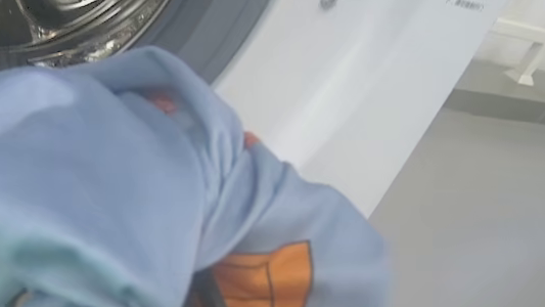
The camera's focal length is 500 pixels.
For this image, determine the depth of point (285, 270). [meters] It's roughly 0.100m from the lens.
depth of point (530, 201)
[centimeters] Close to 123.7cm.
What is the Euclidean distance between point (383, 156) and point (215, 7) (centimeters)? The distance is about 15.1cm.
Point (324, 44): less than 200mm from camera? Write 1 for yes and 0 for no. 0
